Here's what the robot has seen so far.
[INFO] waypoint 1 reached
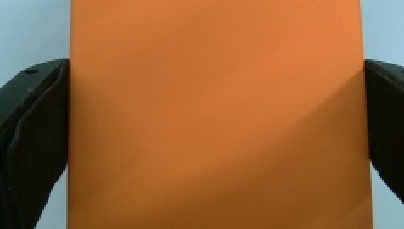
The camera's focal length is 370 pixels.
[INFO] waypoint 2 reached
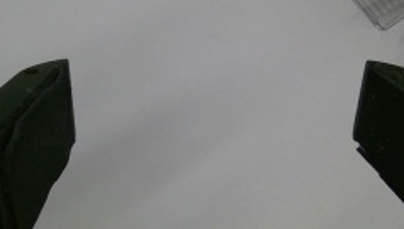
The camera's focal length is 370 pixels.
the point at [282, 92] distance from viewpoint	11 inches.
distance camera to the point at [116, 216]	8 inches.
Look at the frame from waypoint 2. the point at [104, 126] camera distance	9 inches.
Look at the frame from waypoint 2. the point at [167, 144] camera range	9 inches.
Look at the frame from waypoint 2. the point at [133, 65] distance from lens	9 inches.
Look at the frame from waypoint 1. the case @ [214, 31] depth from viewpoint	3 inches.
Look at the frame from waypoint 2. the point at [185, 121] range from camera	9 inches.
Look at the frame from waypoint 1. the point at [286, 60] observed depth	3 inches.
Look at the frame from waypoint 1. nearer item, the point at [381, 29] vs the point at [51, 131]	The point at [51, 131].
